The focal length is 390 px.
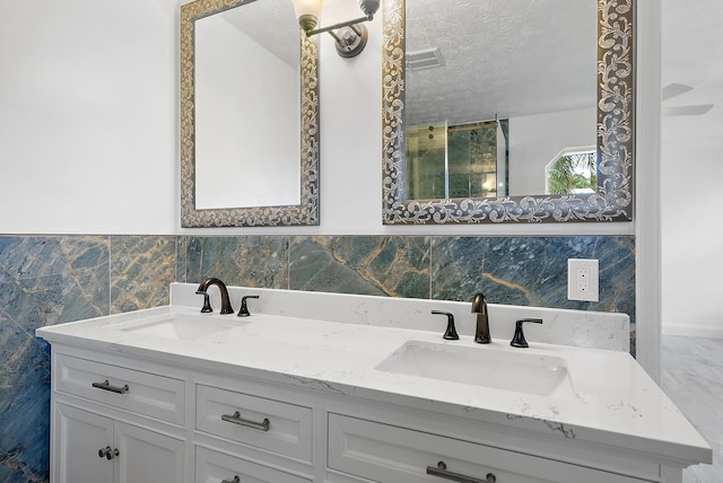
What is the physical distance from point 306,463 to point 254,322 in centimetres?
70

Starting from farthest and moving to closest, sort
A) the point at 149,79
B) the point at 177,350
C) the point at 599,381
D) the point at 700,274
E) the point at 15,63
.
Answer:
the point at 700,274
the point at 149,79
the point at 15,63
the point at 177,350
the point at 599,381

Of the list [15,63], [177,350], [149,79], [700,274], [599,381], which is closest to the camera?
[599,381]

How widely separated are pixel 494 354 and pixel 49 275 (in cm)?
159

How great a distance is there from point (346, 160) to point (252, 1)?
0.90 m

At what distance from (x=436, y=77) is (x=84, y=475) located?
1882 mm

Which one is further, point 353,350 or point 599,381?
point 353,350

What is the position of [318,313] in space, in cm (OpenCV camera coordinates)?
(-18, 29, 157)

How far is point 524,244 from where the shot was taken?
50.4 inches

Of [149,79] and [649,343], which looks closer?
[649,343]

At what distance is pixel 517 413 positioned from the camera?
2.44ft

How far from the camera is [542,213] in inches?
49.6

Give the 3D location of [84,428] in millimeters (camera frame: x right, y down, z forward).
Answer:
(-956, 644, 1331)

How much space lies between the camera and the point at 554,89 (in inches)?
49.4

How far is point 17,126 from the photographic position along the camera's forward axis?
1.35 metres

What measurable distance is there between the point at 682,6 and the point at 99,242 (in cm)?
309

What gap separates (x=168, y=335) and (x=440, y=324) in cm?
114

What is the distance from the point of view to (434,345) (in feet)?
4.08

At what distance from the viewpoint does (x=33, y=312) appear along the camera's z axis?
1.39 m

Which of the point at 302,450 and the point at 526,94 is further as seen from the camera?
the point at 526,94

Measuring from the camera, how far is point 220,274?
1.81 metres

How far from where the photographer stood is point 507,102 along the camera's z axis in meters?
1.32

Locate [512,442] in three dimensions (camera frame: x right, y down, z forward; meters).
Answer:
(0.30, 0.40, 0.77)
